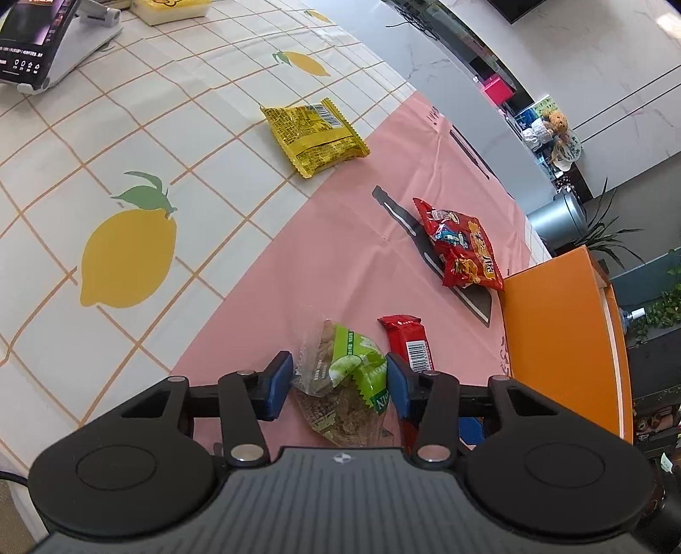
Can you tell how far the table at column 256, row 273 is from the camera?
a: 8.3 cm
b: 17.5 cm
b
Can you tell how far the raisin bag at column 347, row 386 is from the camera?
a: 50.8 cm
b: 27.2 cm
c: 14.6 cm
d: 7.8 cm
c
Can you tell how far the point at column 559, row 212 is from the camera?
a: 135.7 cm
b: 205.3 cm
a
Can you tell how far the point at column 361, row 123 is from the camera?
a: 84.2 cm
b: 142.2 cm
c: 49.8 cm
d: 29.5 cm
d
